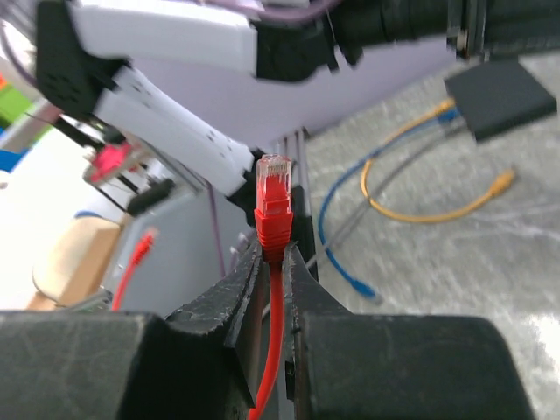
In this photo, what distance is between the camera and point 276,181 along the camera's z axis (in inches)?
5.10

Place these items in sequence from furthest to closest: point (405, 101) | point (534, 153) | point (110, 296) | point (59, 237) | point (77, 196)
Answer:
point (77, 196), point (59, 237), point (110, 296), point (405, 101), point (534, 153)

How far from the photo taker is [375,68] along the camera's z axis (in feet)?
2.262

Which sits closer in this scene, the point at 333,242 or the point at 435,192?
the point at 435,192

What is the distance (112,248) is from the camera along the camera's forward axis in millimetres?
1229

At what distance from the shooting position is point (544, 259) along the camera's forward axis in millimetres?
350

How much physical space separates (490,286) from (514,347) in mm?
65

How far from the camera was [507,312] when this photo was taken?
0.338 meters

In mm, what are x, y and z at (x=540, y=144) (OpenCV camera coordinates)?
(324, -81, 435)

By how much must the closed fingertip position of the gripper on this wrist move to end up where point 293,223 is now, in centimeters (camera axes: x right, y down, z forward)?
(1.7, 0.7, 42.8)

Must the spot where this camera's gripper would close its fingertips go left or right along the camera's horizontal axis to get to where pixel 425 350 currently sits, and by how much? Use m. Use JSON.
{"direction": "right", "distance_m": 0.018}

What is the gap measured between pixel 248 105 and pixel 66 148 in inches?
75.77

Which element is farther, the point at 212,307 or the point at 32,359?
the point at 212,307

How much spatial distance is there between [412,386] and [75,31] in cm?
41.0

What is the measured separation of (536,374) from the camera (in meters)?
0.297

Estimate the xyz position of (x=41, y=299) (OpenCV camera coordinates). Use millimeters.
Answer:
(-900, 336, 1251)

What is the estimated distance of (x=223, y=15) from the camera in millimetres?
324

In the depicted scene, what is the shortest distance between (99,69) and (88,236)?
1.154m

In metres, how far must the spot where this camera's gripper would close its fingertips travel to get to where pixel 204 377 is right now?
0.101

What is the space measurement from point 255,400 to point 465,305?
35.0 centimetres

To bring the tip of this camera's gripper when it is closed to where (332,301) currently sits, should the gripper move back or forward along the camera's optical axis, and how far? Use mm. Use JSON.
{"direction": "back", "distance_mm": 65}

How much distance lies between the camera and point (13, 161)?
6.531 ft

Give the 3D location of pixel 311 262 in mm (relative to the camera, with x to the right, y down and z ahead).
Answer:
(38, 82, 516)

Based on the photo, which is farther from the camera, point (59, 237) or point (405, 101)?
point (59, 237)

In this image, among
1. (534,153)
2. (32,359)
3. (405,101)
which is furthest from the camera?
(405,101)

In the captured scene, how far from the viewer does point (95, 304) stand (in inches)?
29.12

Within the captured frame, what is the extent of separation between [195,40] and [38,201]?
2043 mm
